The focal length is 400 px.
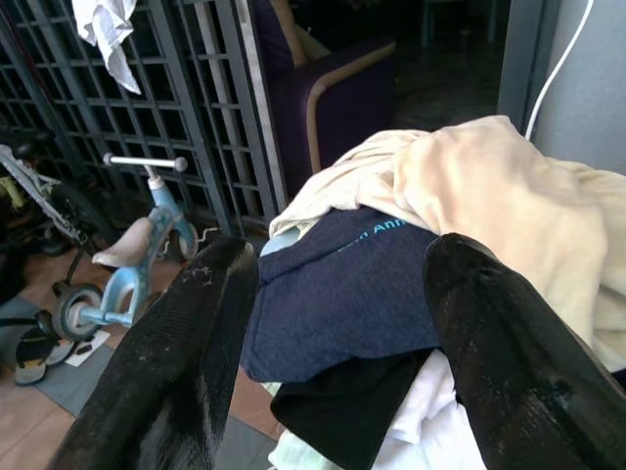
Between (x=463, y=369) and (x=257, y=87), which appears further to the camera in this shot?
(x=257, y=87)

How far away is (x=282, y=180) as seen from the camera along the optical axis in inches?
53.98

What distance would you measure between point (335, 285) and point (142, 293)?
3.386 ft

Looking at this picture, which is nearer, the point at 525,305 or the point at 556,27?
the point at 525,305

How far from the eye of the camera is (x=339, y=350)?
25.3cm

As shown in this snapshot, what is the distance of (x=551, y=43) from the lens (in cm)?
71.6

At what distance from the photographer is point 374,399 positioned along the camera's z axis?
0.798 feet

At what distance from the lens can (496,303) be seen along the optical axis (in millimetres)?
71

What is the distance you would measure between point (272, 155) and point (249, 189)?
0.449 ft

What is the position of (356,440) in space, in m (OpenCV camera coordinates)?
(0.024, 0.122, 0.236)

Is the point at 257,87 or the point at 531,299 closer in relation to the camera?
the point at 531,299

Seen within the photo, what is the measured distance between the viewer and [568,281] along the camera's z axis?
0.642ft

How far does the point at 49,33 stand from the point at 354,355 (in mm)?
1573

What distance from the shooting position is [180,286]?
7.2 cm

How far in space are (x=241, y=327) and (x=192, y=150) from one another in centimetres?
129.0

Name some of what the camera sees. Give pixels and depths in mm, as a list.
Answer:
- navy garment [341, 294]: 261 mm

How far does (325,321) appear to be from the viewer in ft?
0.858

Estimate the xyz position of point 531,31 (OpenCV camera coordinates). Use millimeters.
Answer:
(380, -358, 701)
